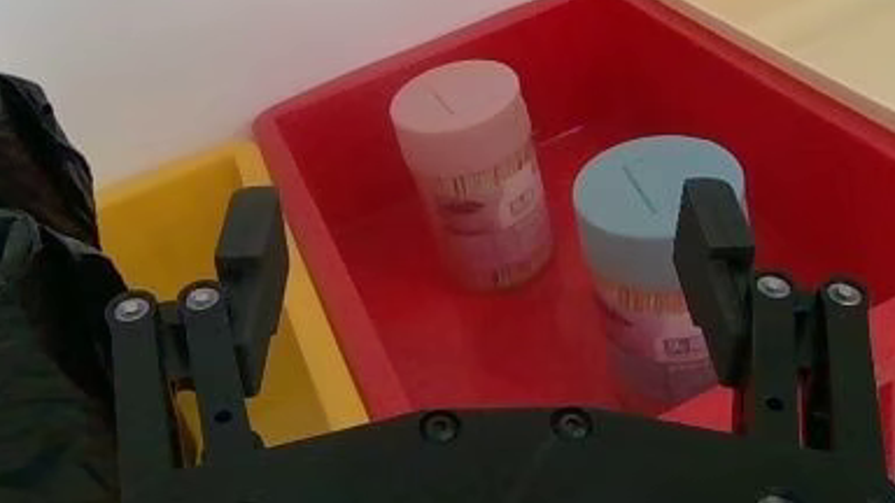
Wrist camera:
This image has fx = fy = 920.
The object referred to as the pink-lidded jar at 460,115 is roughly 9.6 centimetres long.
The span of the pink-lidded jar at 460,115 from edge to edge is 4.6 centimetres.
